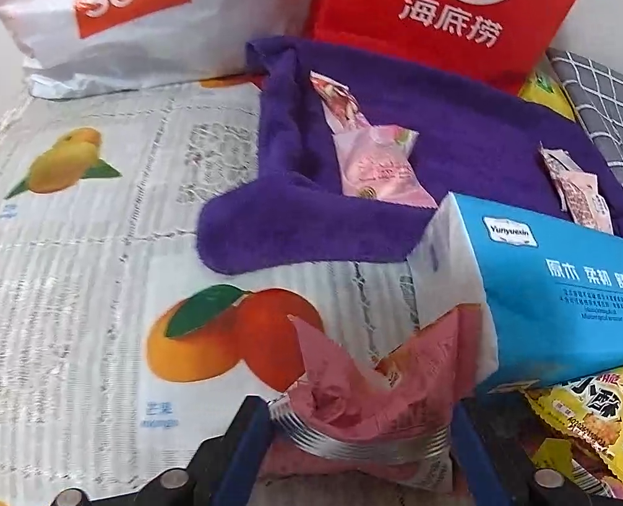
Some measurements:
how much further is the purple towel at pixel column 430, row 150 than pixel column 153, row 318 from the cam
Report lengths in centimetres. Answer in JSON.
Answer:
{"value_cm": 11.8}
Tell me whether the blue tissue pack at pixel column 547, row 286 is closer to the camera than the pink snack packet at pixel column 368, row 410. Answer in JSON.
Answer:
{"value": false}
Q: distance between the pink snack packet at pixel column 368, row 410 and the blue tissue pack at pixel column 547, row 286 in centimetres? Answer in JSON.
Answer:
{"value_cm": 9.3}
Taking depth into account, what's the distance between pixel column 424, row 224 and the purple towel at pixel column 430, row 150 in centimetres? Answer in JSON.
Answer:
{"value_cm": 11.8}
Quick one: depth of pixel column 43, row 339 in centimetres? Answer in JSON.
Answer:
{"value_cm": 14.5}
